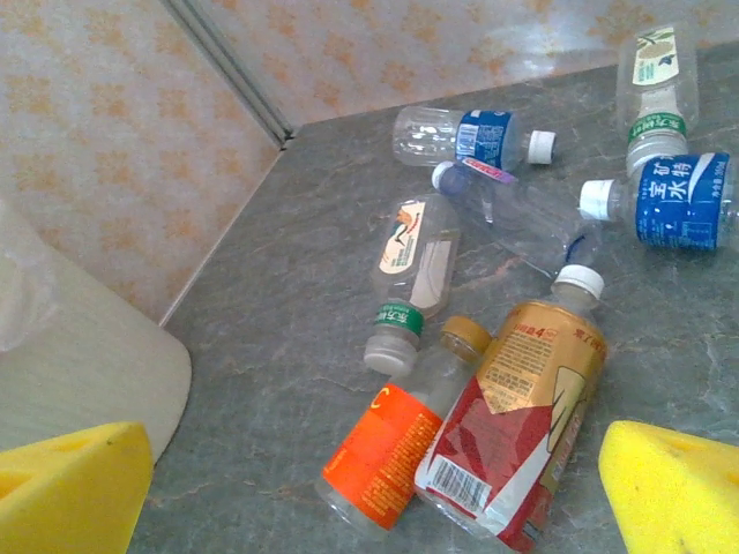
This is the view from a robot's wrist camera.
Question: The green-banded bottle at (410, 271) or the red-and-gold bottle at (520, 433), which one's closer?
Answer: The closer one is the red-and-gold bottle.

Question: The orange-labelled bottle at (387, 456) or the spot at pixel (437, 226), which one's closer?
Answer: The closer one is the orange-labelled bottle at (387, 456).

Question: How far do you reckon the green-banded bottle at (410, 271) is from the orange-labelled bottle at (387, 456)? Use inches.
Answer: Approximately 5.7 inches.

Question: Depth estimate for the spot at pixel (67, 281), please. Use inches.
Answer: Its depth is about 15.9 inches.

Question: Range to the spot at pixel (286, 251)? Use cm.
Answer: About 57.9 centimetres.

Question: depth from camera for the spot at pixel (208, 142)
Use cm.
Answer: Depth: 75.2 centimetres.

